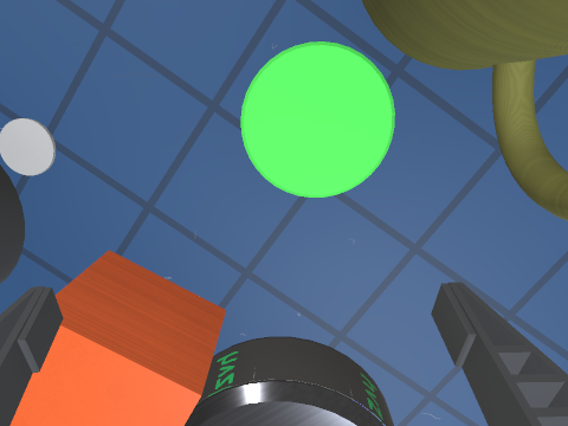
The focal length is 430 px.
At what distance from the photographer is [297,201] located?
0.502 ft

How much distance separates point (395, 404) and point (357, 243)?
0.225 ft

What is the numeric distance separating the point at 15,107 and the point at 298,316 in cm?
12.6

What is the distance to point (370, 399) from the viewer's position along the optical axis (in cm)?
14.7

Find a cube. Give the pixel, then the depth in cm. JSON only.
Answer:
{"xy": [123, 352], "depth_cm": 11.5}

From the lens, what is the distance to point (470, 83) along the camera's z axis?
0.143m

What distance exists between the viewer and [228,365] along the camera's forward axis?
0.493ft

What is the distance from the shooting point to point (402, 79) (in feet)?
0.469

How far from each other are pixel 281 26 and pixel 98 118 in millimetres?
69

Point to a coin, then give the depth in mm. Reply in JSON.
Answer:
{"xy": [26, 147], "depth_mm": 146}

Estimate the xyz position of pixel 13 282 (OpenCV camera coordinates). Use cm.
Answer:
(-10.5, 2.7, 16.2)

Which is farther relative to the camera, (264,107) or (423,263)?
(423,263)

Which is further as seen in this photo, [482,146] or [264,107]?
[482,146]

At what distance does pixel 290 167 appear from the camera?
0.381 ft

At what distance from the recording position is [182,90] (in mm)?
144

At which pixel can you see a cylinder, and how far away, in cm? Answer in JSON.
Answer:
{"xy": [317, 120], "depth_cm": 11.3}

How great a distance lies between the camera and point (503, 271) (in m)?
0.159

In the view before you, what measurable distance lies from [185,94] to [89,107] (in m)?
0.034

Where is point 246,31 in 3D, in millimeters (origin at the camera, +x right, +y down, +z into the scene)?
(-12, -59, 139)
